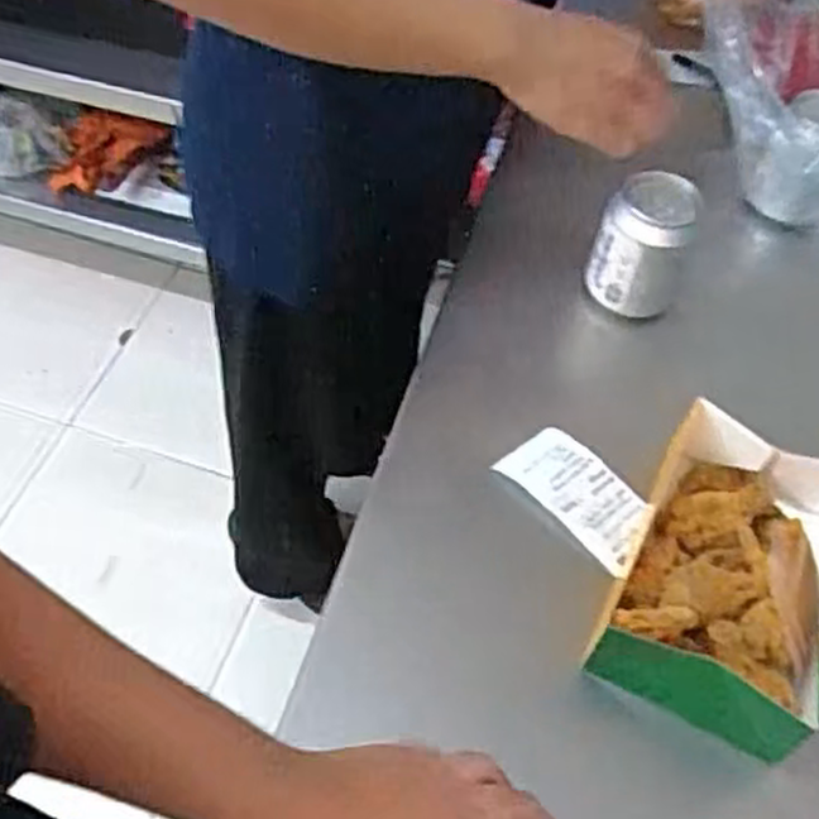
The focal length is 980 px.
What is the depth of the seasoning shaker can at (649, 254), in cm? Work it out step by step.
Edge pixels: (666, 171), (617, 317)
Actual size ≈ 11.3 cm
Size in the image = √((666 - 617)² + (317 - 171)²) = 154 px
Distance = focal length · actual size / size in the image = 980 · 11.3 / 154 = 71.9 cm
